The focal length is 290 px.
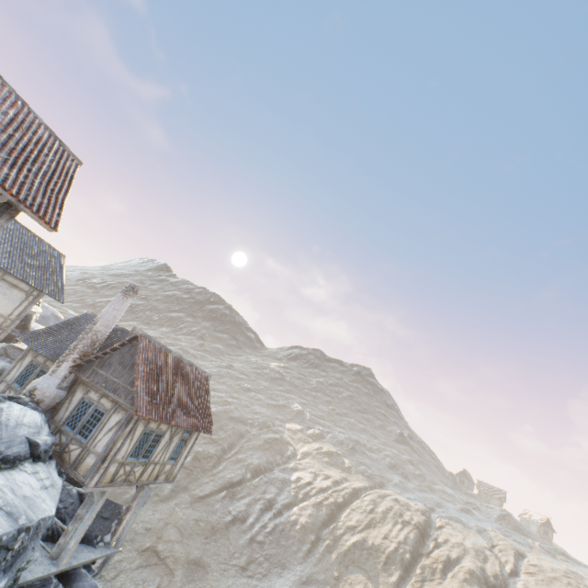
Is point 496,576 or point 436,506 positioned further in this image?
point 436,506

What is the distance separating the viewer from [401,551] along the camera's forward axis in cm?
3247

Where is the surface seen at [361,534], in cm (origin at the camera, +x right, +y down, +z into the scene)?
(780, 2776, 3397)

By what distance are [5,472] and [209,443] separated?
122 feet

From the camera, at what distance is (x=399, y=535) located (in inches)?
1378

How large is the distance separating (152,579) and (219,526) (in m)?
8.43

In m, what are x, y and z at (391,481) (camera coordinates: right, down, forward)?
(17.74, 34.07, 53.31)

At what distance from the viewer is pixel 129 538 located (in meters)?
24.9

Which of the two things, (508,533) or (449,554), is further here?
(508,533)

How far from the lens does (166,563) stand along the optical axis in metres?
24.1

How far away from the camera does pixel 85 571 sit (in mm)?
12758

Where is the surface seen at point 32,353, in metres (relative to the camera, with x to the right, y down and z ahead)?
(-14.28, 3.24, 16.06)

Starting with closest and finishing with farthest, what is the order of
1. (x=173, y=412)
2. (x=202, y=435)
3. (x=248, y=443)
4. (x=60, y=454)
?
(x=60, y=454) → (x=173, y=412) → (x=202, y=435) → (x=248, y=443)

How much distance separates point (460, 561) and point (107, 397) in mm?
41572

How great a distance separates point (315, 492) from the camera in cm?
4009

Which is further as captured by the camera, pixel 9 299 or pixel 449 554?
pixel 449 554

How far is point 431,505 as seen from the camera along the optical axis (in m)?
48.7

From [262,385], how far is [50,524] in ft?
228

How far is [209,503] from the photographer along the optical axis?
3225cm

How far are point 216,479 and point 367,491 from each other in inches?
970

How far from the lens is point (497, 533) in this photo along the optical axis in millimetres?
44781

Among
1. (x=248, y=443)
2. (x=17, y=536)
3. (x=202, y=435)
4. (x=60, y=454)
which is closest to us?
(x=17, y=536)

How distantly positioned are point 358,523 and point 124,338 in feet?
119
